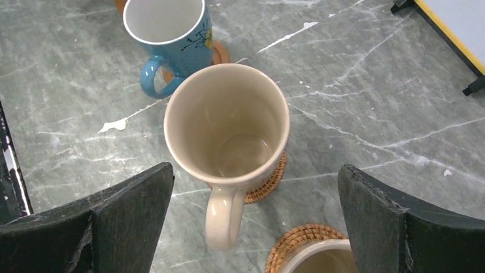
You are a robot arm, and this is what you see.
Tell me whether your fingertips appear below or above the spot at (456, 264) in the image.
Above
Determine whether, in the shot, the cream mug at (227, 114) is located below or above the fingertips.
Above
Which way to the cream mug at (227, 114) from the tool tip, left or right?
Left
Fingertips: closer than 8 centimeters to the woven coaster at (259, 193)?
No
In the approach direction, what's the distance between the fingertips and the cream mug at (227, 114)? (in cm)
About 11.1 centimeters
